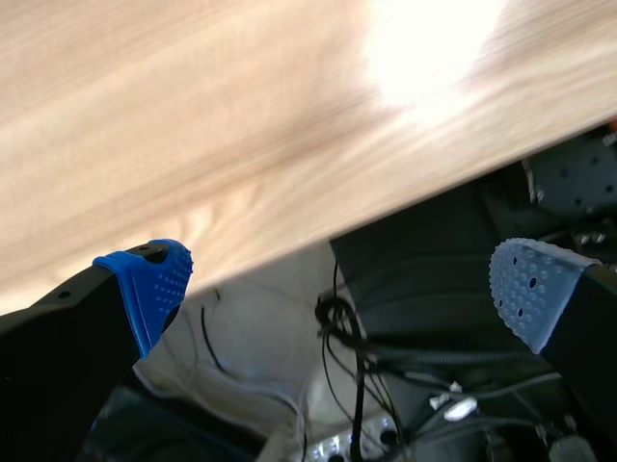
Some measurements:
Operator: How far away does the bench near (193, 115) sit from the point where this was shot in millimeters?
Robot: 185 millimeters.
Operator: camera to the surface at (403, 70) distance pls
[millimeters]
Robot: 172 millimeters.
Operator: What depth does the camera see the surface at (547, 68) at in millimeters?
Robot: 163 millimeters.
